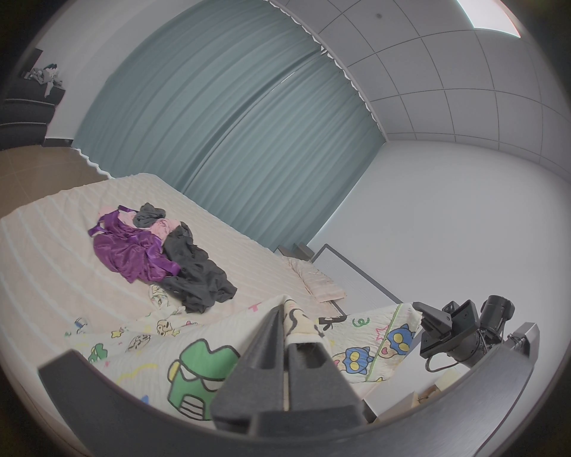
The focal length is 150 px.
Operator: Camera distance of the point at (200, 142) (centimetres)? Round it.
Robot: 128 cm.
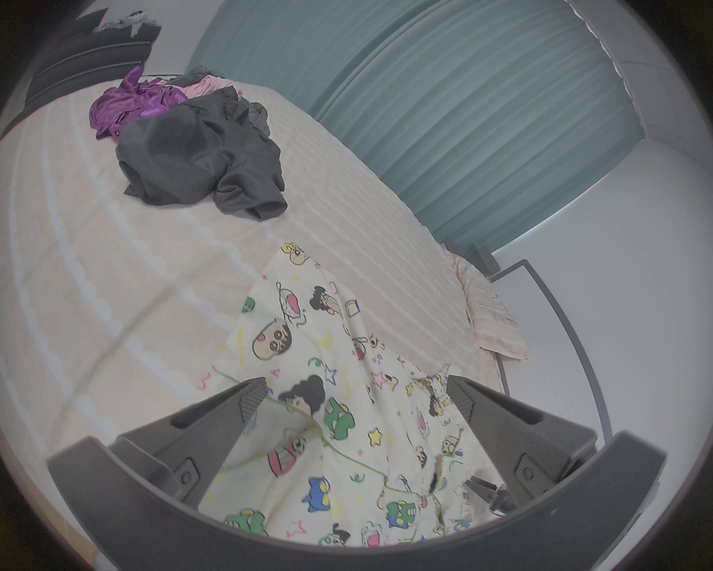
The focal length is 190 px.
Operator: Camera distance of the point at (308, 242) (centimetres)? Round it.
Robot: 34 cm.
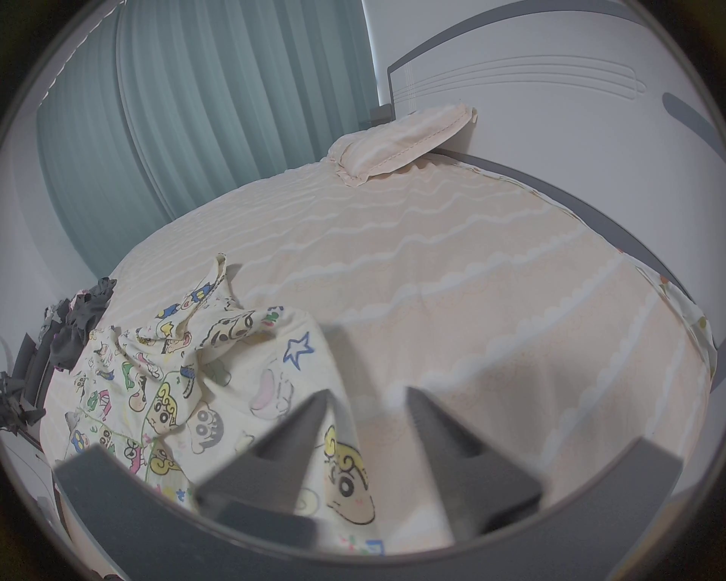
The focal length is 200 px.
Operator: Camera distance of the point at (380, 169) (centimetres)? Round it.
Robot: 45 cm.
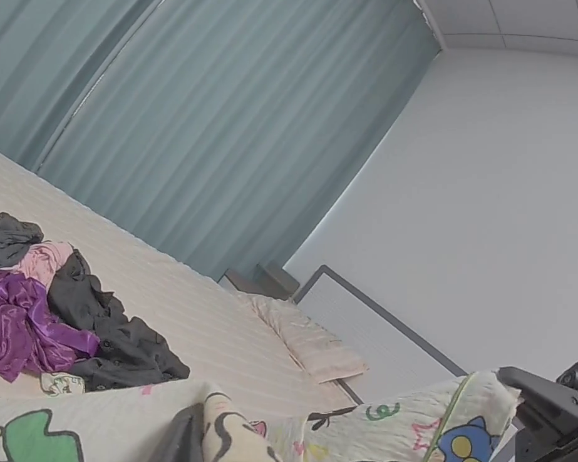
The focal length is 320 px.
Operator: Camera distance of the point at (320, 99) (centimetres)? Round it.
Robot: 203 cm.
